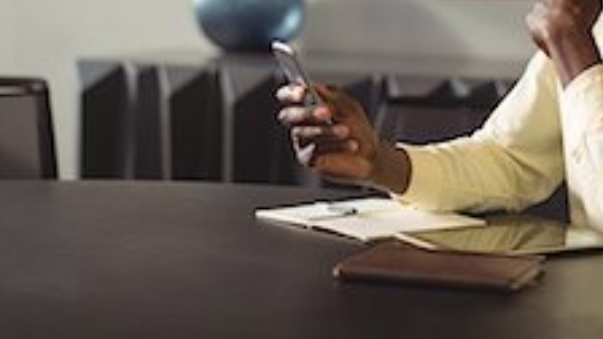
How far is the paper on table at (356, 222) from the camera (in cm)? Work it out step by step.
Opposite edges: (258, 219), (482, 219)
True size parallel to the image plane ≈ 27.9 cm
Apparent size = 482 - 258 = 224 px
Focal length ≈ 1540 px
Distance from the camera = focal length · true size / apparent size = 1540 · 27.9 / 224 = 191.8 cm
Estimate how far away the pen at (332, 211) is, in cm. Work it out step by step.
Opposite edges: (305, 210), (358, 207)
True size parallel to the image plane ≈ 6.7 cm
Apparent size = √((358 - 305)² + (210 - 207)²) = 53 px
Distance from the camera = focal length · true size / apparent size = 1540 · 6.7 / 53 = 194.7 cm
